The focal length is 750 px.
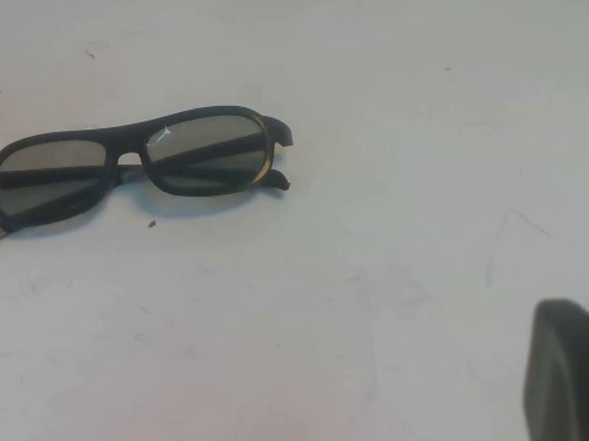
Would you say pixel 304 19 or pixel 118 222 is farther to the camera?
pixel 304 19

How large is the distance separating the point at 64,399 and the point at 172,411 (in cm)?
4.4

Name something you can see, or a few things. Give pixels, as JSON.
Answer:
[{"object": "glasses", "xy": [138, 160]}]

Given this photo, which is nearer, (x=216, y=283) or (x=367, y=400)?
(x=367, y=400)

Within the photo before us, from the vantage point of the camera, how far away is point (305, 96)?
424 millimetres

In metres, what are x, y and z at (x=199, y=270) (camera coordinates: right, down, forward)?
(-0.041, 0.022, 0.329)

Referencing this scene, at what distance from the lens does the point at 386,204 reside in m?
0.346

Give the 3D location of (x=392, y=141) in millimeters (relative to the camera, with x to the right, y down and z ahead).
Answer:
(50, -40, 381)

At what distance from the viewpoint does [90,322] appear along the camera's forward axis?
0.315 meters

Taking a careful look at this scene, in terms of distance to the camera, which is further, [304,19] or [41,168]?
[304,19]

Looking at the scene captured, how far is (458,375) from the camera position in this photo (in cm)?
27.2

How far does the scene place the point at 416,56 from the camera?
1.444 ft

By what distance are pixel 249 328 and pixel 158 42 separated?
262 mm

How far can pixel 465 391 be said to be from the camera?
267mm

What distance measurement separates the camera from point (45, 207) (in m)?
0.367

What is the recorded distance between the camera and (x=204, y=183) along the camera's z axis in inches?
14.17

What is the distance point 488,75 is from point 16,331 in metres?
0.274

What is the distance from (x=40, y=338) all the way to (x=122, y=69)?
21.7cm
